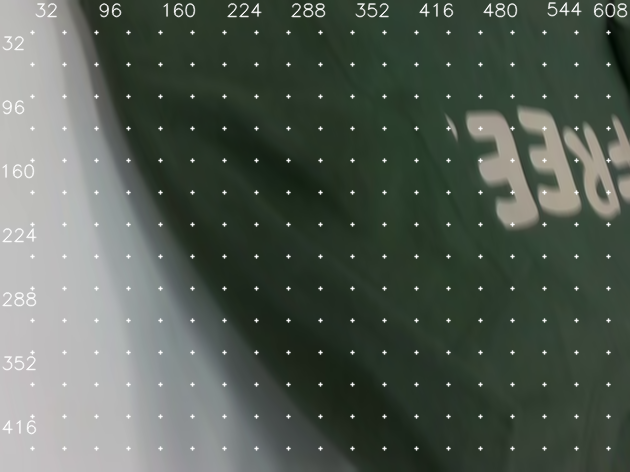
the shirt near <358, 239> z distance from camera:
22.3 centimeters.
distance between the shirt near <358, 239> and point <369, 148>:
3.7 centimeters.
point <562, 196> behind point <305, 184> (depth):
10.8 centimeters.
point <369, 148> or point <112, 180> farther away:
Point <369, 148>.
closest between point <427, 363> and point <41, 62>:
Point <41, 62>.
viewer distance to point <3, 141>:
16.8 centimeters.
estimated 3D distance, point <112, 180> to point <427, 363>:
11.6 centimeters.
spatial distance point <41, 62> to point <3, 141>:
2.6 centimeters.
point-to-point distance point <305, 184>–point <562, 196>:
16.2 centimeters.
